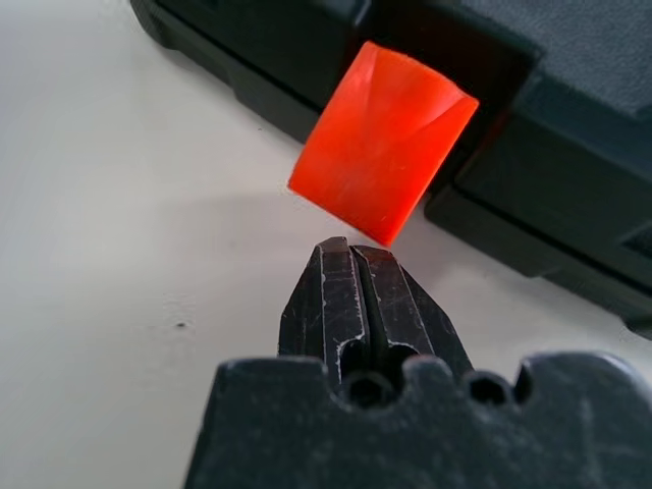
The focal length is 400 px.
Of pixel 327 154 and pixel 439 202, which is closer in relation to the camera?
pixel 327 154

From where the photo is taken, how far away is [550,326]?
11.9 cm

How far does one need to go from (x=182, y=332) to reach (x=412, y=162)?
0.255 feet

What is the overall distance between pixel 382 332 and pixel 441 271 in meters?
0.06

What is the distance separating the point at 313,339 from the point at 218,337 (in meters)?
0.06

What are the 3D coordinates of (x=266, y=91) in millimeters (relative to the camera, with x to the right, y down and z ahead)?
(-17, -46, 124)

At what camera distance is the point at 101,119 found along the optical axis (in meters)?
0.14

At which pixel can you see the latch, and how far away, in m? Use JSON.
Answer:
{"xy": [382, 143], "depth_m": 0.078}

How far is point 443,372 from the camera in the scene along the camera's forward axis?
0.198 feet

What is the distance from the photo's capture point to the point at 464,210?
0.11m

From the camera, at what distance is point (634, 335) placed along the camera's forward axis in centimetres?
12.2

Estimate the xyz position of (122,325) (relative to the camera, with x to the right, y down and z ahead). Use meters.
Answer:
(-0.056, 0.024, 0.111)

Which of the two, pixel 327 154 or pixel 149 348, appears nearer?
pixel 327 154

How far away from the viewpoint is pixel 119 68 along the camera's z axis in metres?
0.14

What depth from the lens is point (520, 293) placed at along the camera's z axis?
12.2cm

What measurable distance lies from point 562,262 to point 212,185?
0.10m

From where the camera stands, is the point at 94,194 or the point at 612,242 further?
the point at 94,194

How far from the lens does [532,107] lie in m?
0.08
